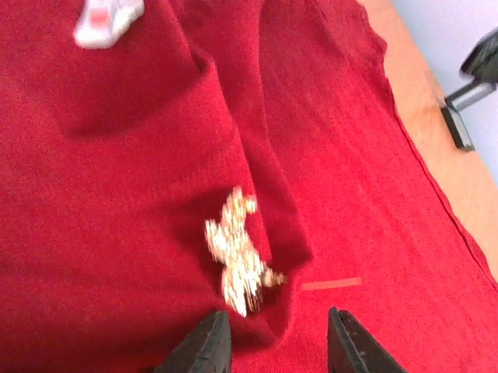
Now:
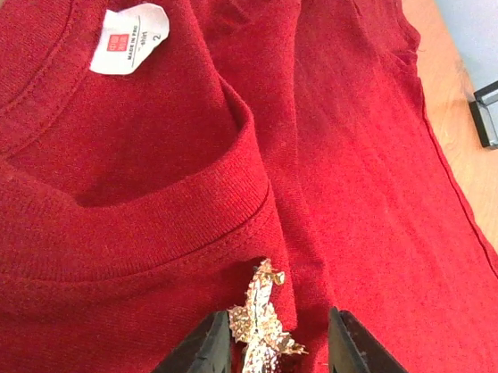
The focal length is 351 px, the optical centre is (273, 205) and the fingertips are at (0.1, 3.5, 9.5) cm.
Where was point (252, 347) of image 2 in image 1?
[230, 271]
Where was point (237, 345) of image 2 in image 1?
[216, 267]
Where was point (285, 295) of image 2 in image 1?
[258, 225]
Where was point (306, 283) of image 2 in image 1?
[280, 222]
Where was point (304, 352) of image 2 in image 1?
[283, 281]
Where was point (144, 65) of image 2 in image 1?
[122, 37]
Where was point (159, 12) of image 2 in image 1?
out of view
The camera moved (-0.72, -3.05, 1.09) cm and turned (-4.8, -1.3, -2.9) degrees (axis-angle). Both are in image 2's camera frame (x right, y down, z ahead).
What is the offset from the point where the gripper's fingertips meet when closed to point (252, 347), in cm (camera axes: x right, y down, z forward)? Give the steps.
Same point in image 1: (230, 271)
Lens distortion: small
Corrected for the turn = (230, 271) rotated by (4.8, 1.3, 2.9) degrees = (236, 239)
Parallax in y = 239 - 347 = -108 px
Pixels from centre = 239 - 205 = 34 px
Depth = (focal length * move down - pixels from centre * move ahead) / parallax = (351 * (-3.05) - 34 * 1.09) / (-108) = (-1070.55 - 37.06) / (-108) = -1107.61 / (-108) = 10.3 cm
Right of the camera = (x - centre x) * depth / focal length = (252 - 273) * 10.3 / 351 = -0.6 cm
Down from the camera = (y - centre y) * depth / focal length = (347 - 205) * 10.3 / 351 = 4.2 cm
From the fingertips = (right, down, depth) - fingertips = (-0.6, 4.2, 10.3) - (0.1, 3.5, 9.5) = (-0.7, 0.7, 0.8) cm
If I closed now, would that point be between the fingertips? yes
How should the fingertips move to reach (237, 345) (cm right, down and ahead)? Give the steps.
Same point in image 1: (216, 267)
Lens distortion: small
Corrected for the turn = (216, 267) rotated by (4.8, 1.3, 2.9) degrees = (222, 234)
Parallax in y = 234 - 345 = -111 px
Pixels from centre = 234 - 205 = 29 px
Depth = (focal length * move down - pixels from centre * move ahead) / parallax = (351 * (-3.05) - 29 * 1.09) / (-111) = (-1070.55 - 31.61) / (-111) = -1102.16 / (-111) = 9.9 cm
Right of the camera = (x - centre x) * depth / focal length = (237 - 273) * 9.9 / 351 = -1.0 cm
Down from the camera = (y - centre y) * depth / focal length = (345 - 205) * 9.9 / 351 = 3.9 cm
From the fingertips = (right, down, depth) - fingertips = (-1.0, 3.9, 9.9) - (0.1, 3.5, 9.5) = (-1.1, 0.4, 0.4) cm
If I closed now, would that point be between the fingertips? yes
